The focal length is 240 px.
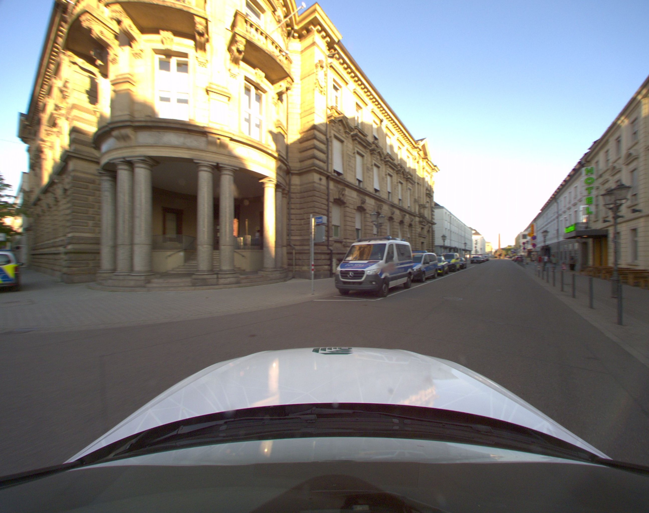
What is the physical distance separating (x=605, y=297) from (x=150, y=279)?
19.2m

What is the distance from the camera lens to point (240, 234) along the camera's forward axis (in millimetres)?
20610

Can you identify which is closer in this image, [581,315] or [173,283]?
[581,315]

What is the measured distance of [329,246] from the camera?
58.8ft

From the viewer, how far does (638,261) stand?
15437 mm

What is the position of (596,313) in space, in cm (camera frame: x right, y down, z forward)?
(758, 163, 687)

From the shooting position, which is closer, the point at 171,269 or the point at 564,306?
the point at 564,306

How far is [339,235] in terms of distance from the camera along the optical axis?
65.6 feet

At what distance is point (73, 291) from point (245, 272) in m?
7.68

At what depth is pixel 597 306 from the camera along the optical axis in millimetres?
7764

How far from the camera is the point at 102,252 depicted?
14.9 meters

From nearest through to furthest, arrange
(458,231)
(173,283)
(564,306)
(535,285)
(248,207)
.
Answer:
(564,306) → (173,283) → (535,285) → (248,207) → (458,231)

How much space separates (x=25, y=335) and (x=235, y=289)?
6351 millimetres

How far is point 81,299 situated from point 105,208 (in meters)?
8.86

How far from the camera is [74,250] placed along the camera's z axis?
1388cm

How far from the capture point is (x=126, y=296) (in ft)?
30.9

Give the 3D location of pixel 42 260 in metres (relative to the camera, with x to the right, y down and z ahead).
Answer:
(-27.81, 0.49, 23.56)

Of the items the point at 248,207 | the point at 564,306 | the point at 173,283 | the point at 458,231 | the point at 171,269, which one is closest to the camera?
the point at 564,306

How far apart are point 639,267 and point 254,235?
26.5m

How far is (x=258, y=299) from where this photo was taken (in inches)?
355

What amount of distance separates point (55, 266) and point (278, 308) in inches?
884

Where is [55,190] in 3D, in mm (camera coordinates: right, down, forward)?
(-20523, -4736, 18191)
